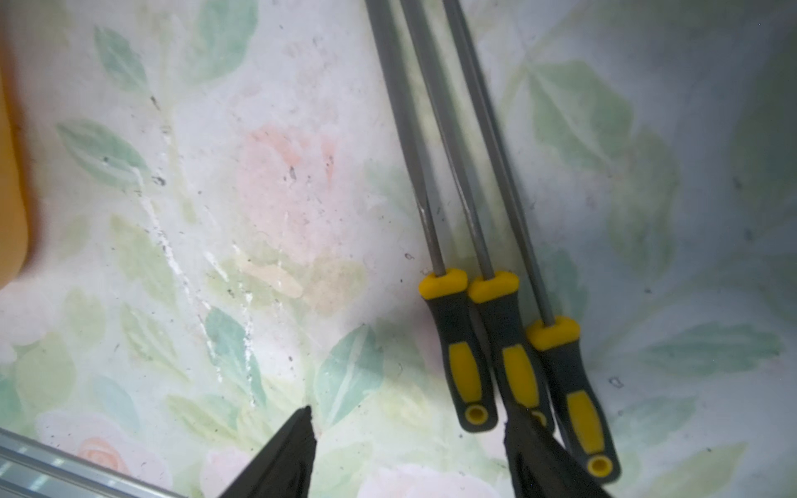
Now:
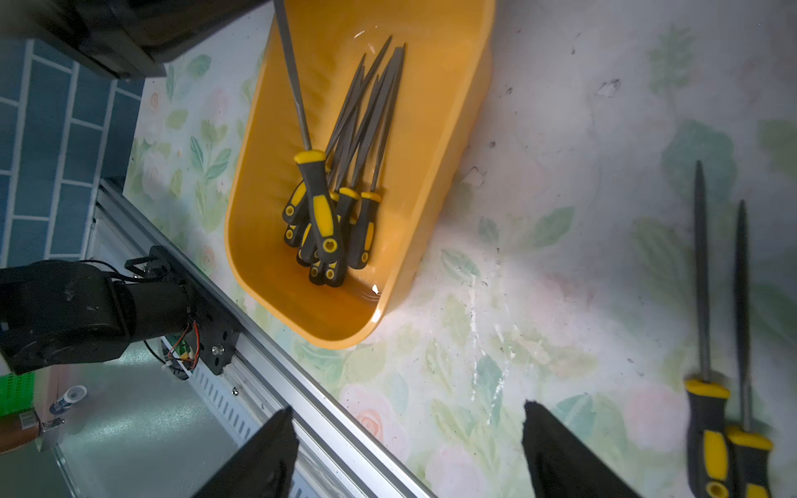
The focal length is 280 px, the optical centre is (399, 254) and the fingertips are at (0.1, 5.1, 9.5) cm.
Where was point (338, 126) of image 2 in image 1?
out of view
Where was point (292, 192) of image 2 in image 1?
out of view
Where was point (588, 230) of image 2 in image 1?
[290, 18]
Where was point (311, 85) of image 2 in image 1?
out of view
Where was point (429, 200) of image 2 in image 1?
out of view
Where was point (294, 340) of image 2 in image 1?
out of view
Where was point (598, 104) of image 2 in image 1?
out of view
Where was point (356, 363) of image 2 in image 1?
[33, 379]
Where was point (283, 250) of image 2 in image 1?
out of view
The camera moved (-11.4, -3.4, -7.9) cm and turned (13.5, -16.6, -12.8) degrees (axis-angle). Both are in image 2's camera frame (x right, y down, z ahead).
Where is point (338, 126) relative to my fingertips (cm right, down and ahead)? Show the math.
In image 1: out of view, so can't triangulate
Estimated depth ≈ 24.9 cm
Right of the camera ≈ -5.4 cm
Down from the camera ≈ -10.7 cm
From the fingertips = (right, down, depth) - fingertips = (-5.4, -10.7, 24.9) - (0.1, 5.1, 9.5) = (-5.5, -15.8, 15.4) cm
Between the fingers? no
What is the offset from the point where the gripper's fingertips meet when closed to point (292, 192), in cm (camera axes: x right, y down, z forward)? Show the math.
In image 1: out of view, so can't triangulate
Estimated depth ≈ 26.3 cm
Right of the camera ≈ -10.1 cm
Down from the camera ≈ -5.5 cm
From the fingertips = (right, down, depth) - fingertips = (-10.1, -5.5, 26.3) - (0.1, 5.1, 9.5) = (-10.2, -10.6, 16.8) cm
Between the fingers? no
